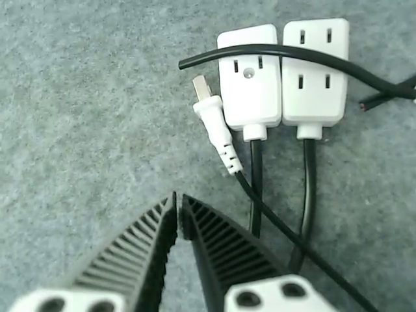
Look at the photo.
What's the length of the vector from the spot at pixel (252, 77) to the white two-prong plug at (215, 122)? 26 mm
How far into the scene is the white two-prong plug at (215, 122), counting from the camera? 133 mm
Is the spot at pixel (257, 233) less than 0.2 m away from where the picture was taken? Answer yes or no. yes
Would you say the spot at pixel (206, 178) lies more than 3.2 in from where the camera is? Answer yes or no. yes
